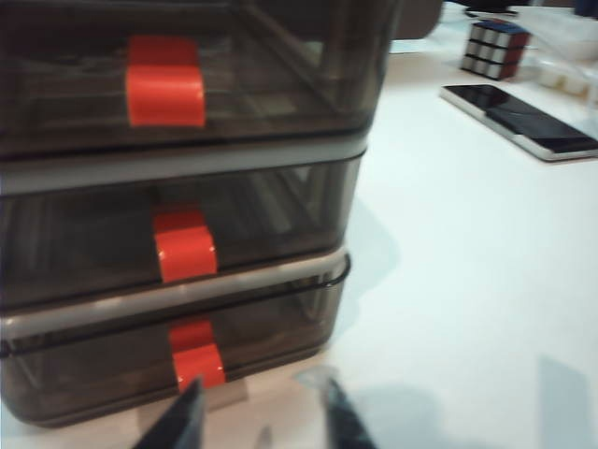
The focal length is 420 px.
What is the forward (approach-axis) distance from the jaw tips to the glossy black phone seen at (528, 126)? roughly 354 mm
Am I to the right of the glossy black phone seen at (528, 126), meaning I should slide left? nope
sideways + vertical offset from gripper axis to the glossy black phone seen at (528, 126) right: 225 mm and down: 39 mm
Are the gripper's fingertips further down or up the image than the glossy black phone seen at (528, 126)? down
